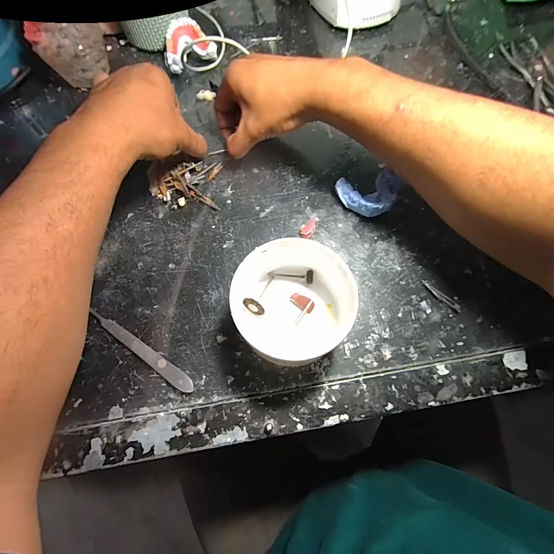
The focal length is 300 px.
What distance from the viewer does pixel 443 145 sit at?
20.6 centimetres

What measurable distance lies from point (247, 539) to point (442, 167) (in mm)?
488

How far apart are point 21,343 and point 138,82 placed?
217 mm

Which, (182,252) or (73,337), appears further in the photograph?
(182,252)

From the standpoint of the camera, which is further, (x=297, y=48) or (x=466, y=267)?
(x=297, y=48)

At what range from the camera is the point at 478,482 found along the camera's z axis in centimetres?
25.8

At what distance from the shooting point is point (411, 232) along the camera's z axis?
30.3 cm

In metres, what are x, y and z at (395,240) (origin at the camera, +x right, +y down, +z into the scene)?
(0.119, -0.037, 0.301)

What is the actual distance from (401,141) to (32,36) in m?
0.401

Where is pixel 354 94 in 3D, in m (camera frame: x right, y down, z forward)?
(0.059, -0.140, 0.229)

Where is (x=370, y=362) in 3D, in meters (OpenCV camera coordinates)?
(0.081, 0.074, 0.260)

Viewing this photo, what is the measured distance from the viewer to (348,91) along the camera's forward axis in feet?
0.759

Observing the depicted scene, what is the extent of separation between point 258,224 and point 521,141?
0.691 ft

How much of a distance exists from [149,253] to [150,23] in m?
0.305

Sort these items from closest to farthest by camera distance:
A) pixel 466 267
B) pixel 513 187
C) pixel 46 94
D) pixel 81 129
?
pixel 513 187
pixel 81 129
pixel 466 267
pixel 46 94

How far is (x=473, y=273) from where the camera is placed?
29.0cm

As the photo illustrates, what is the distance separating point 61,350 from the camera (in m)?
0.179

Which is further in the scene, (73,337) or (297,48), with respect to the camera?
(297,48)

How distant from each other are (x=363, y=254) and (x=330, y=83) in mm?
149

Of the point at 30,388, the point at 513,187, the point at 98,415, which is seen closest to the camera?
the point at 30,388

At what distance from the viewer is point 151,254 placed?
0.966 feet

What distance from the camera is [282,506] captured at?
0.431 meters

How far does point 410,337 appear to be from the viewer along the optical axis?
0.873ft
